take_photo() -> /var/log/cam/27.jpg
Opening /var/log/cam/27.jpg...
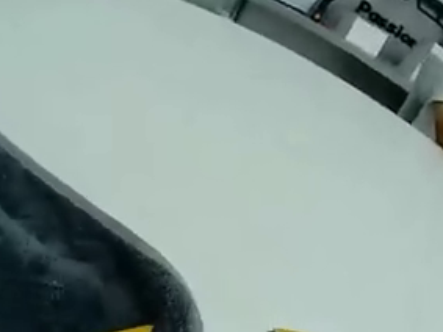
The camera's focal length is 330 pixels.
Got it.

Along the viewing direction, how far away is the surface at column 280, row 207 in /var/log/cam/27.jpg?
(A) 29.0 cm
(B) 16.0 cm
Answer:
(A) 29.0 cm
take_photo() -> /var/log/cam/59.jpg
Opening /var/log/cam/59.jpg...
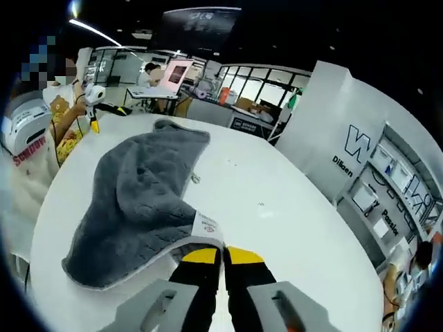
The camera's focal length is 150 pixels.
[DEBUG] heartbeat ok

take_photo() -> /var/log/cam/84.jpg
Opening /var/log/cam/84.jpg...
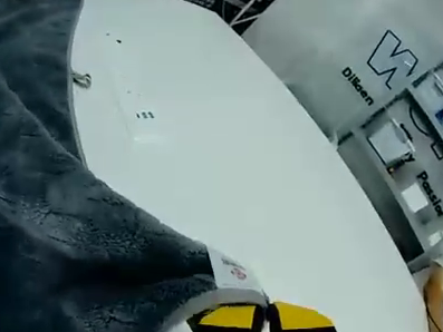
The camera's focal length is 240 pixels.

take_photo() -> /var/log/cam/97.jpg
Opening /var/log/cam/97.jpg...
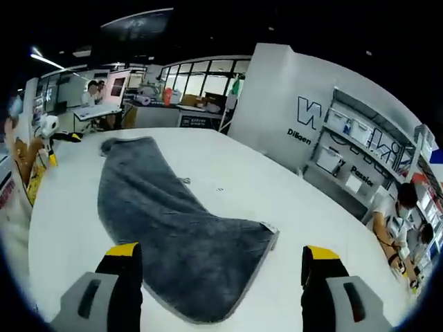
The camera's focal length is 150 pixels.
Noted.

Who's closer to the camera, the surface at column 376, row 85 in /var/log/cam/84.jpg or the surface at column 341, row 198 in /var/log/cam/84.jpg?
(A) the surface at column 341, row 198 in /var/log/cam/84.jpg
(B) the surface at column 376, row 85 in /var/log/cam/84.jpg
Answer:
(A) the surface at column 341, row 198 in /var/log/cam/84.jpg
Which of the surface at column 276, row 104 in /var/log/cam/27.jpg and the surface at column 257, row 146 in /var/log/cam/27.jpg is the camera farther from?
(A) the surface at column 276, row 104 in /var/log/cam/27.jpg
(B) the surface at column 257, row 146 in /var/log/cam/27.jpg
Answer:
(A) the surface at column 276, row 104 in /var/log/cam/27.jpg
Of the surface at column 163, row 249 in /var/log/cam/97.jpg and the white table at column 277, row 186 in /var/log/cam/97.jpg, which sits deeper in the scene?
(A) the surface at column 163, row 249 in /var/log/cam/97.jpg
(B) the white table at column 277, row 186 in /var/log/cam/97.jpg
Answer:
(B) the white table at column 277, row 186 in /var/log/cam/97.jpg
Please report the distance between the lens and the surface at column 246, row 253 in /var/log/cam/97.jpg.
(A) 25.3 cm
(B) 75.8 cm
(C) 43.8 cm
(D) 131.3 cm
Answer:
(A) 25.3 cm
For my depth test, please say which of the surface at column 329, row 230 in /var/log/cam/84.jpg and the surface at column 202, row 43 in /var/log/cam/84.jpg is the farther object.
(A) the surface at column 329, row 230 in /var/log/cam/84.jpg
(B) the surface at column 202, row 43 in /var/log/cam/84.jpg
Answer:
(B) the surface at column 202, row 43 in /var/log/cam/84.jpg
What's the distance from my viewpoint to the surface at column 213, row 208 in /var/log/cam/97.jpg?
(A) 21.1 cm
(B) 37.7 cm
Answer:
(B) 37.7 cm
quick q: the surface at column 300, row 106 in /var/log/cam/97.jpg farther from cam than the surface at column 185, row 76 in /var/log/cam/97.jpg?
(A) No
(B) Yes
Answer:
(A) No
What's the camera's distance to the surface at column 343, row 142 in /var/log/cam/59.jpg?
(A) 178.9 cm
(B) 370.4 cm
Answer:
(A) 178.9 cm
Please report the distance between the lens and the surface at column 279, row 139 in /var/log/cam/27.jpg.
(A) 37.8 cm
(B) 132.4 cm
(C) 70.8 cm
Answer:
(A) 37.8 cm
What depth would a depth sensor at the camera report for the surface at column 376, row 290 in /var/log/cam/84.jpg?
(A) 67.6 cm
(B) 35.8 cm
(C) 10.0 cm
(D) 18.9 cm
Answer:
(B) 35.8 cm
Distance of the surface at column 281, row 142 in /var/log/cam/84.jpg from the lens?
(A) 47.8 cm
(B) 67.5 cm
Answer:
(A) 47.8 cm
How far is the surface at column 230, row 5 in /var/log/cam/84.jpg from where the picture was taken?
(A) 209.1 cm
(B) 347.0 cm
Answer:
(A) 209.1 cm
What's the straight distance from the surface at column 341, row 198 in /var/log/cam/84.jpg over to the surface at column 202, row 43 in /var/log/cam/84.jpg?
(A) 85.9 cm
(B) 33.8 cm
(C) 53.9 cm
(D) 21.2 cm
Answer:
(C) 53.9 cm
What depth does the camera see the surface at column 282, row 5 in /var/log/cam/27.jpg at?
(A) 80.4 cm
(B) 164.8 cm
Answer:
(B) 164.8 cm
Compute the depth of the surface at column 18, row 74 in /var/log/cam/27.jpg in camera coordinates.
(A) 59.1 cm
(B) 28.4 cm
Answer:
(B) 28.4 cm
